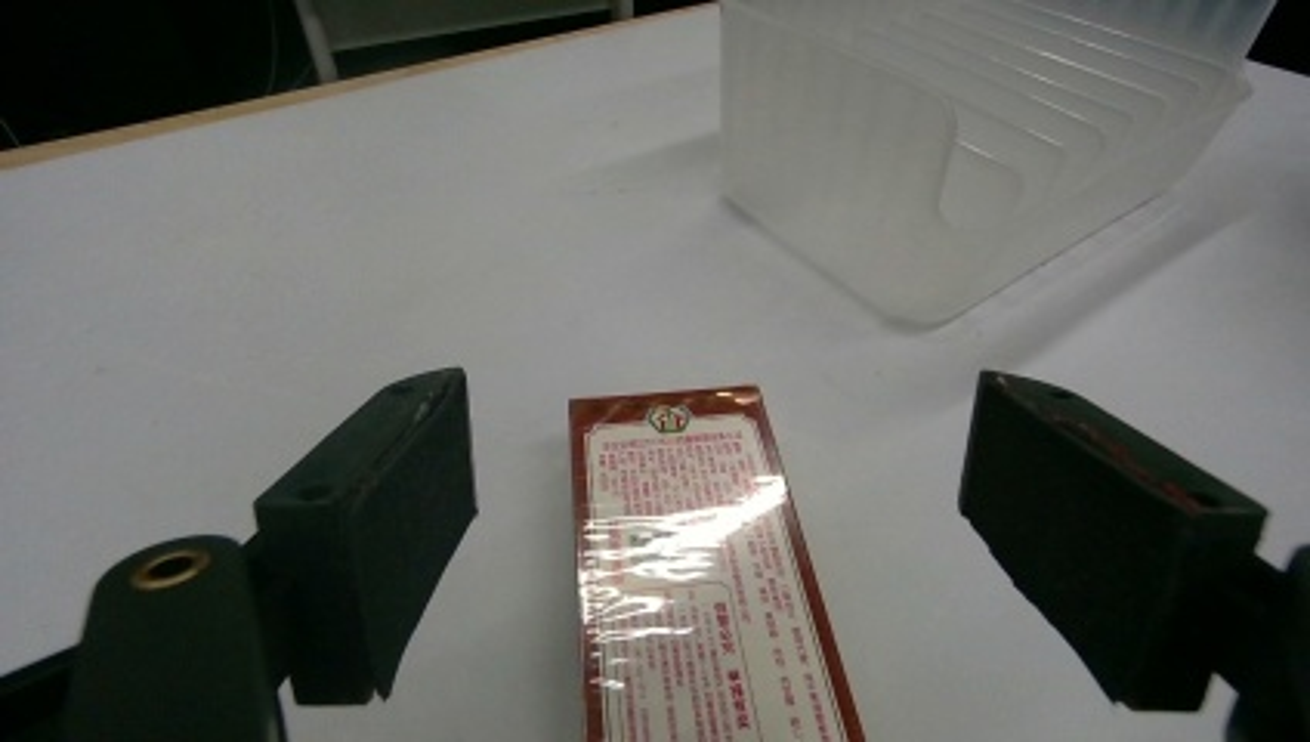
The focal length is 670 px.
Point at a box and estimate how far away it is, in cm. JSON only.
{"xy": [712, 663], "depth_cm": 14.8}
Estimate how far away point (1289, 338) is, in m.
0.266
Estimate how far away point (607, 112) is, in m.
0.386
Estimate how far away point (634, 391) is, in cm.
23.8
